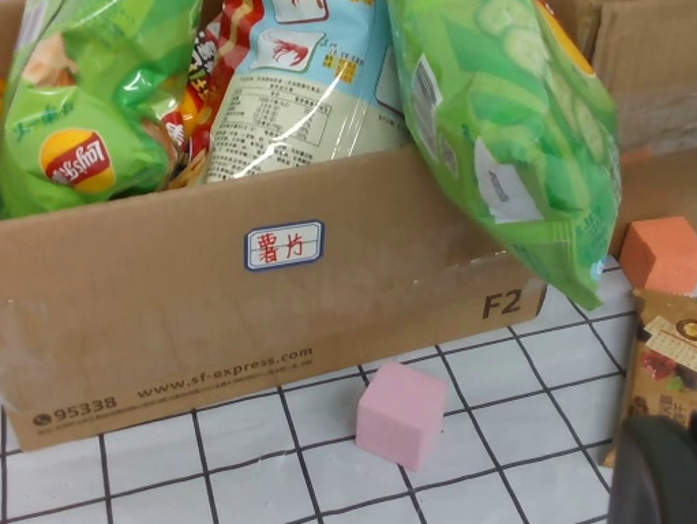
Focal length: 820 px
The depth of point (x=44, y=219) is 335 mm.
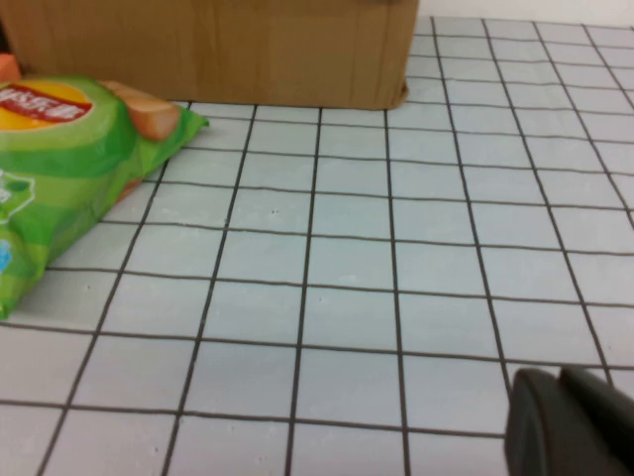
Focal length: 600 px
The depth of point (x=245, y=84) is 432 mm.
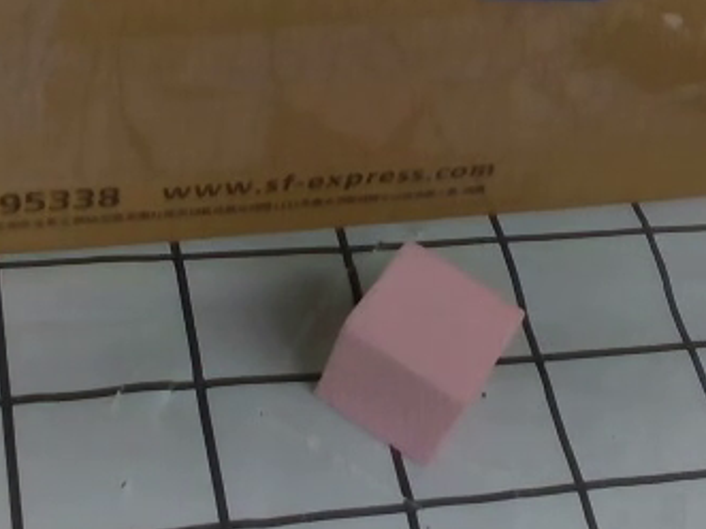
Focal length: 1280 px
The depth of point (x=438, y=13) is 297 mm.
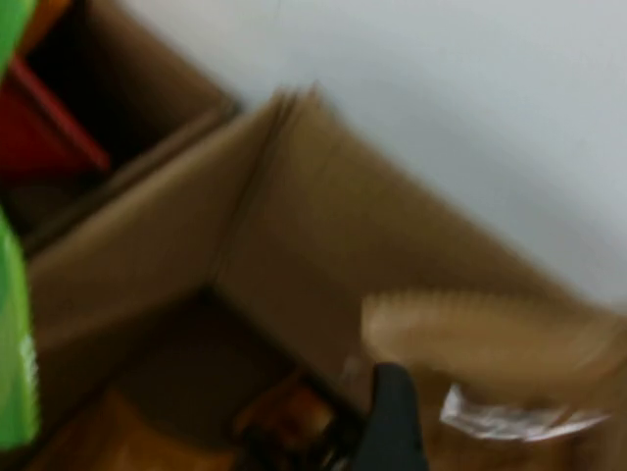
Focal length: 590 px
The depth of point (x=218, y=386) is 353 mm.
